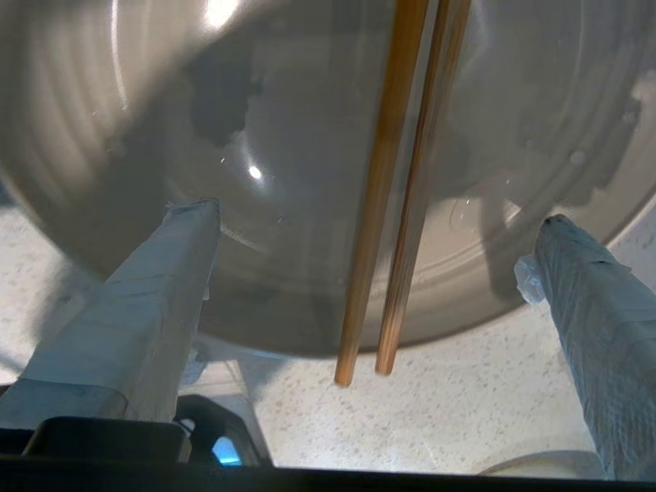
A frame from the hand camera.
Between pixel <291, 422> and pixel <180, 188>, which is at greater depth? Pixel <291, 422>.
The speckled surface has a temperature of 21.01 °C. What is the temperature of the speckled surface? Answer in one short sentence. The speckled surface is at 21.01 °C.
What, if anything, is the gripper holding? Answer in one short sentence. The gripper isn't holding anything, as its jaws are wide open.
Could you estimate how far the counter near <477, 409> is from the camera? 26.2 centimeters.
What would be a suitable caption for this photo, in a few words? Wooden chopsticks across a shiny dish
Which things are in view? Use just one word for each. Chopsticks, dish, counter, gripper
